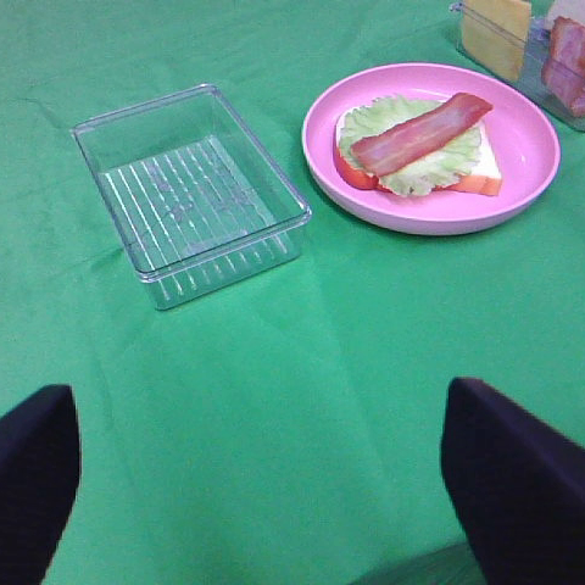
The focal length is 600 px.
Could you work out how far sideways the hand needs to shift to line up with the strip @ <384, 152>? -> Right 110 millimeters.
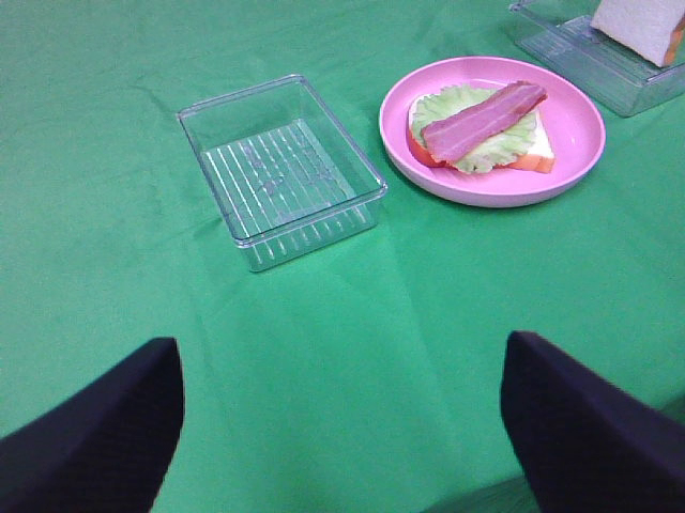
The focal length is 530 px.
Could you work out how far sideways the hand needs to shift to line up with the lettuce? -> Right 157 millimeters.
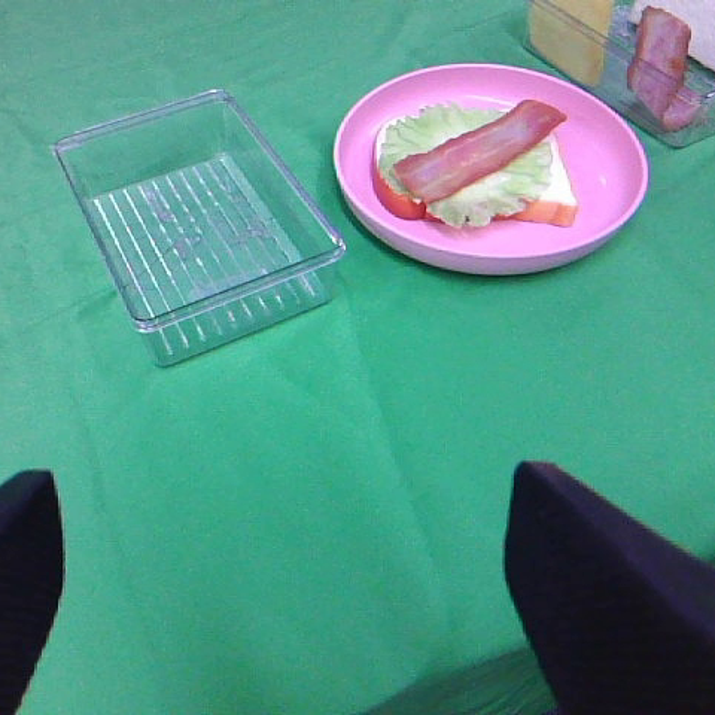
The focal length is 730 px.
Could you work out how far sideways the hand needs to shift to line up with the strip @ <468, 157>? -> Right 134 millimeters.
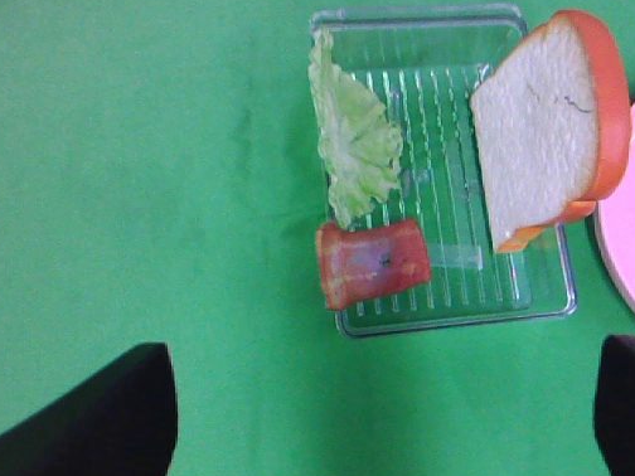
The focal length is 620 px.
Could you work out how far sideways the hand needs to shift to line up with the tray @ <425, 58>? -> Right 32 millimeters.
